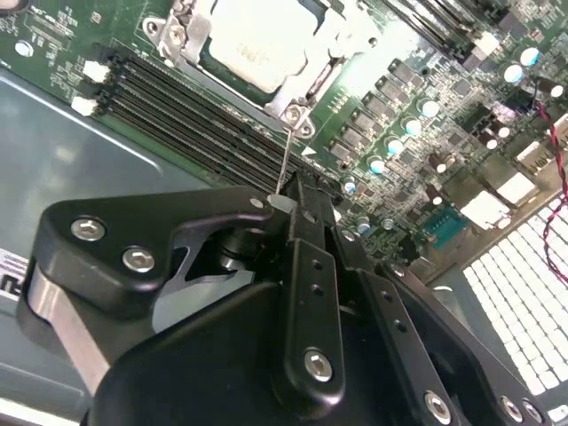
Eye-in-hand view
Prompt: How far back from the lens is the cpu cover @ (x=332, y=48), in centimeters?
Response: 17.2

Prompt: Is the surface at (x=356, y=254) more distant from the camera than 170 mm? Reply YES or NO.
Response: NO

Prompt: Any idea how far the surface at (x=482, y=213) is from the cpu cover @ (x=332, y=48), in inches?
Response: 4.7

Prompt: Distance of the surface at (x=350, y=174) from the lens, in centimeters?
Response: 21.4

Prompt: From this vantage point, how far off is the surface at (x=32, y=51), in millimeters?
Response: 181

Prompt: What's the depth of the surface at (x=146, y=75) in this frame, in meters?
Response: 0.184

